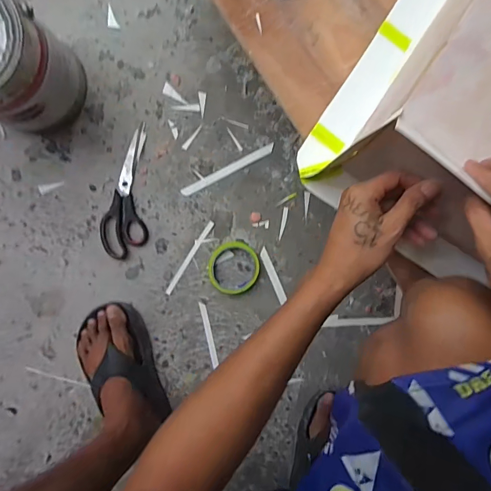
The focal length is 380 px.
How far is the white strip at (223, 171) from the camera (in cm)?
68.7
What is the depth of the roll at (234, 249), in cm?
68.5
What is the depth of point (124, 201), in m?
0.660
